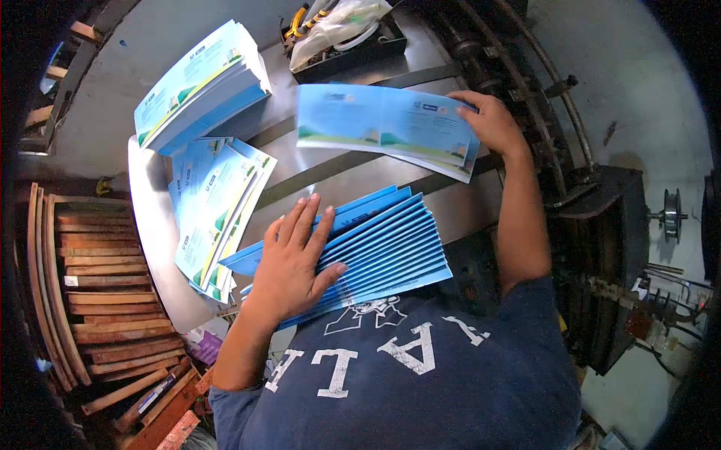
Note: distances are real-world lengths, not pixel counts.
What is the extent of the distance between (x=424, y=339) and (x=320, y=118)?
371 millimetres

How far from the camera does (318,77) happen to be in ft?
1.20

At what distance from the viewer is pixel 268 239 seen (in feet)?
0.98

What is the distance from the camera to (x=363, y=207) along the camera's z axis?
311 millimetres

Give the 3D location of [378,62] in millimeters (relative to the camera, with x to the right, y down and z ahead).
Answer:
(25, -330, 377)

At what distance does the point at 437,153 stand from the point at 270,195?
31.7cm

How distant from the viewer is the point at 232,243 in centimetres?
42.0

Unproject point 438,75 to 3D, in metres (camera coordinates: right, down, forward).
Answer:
(0.147, -0.311, 0.384)

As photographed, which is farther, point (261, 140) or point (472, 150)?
point (261, 140)

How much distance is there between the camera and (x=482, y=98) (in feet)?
0.86

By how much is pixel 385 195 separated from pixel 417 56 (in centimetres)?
33.0

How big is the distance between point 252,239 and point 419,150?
0.36 meters

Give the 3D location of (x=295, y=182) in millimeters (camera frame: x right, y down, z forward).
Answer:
(-133, -83, 414)

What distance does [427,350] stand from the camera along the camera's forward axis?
0.19m

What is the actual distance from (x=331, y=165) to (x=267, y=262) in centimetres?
21.2

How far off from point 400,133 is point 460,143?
10.5cm

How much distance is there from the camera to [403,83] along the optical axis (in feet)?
1.28

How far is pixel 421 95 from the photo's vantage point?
1.054 ft

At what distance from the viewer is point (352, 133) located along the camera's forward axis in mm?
378
